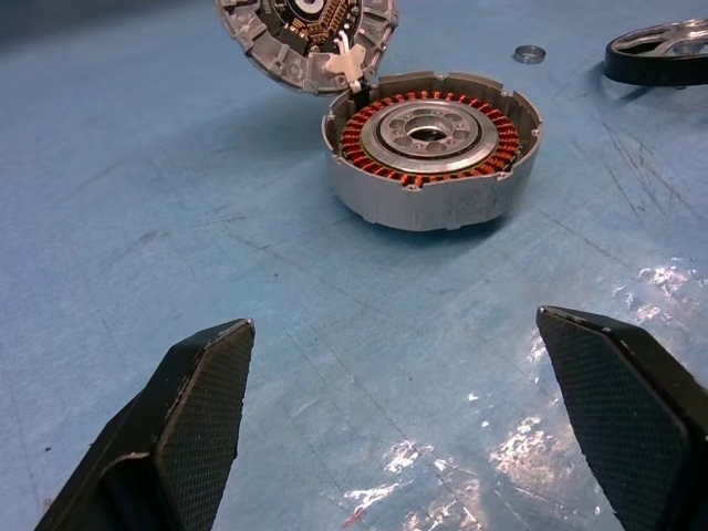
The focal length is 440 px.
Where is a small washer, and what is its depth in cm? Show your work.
Position in the image: (529, 54)
Edges: (513, 54), (545, 54)
Size in the image = 545 - 513 = 32 px
Physical size: about 2.1 cm
Distance = focal length * physical size / size in the image = 440 * 2.1 / 32 = 28.9 cm
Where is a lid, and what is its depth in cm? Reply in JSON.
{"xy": [318, 47], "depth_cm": 20.1}
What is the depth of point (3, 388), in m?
0.149
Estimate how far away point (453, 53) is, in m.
0.292
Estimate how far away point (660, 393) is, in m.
0.065
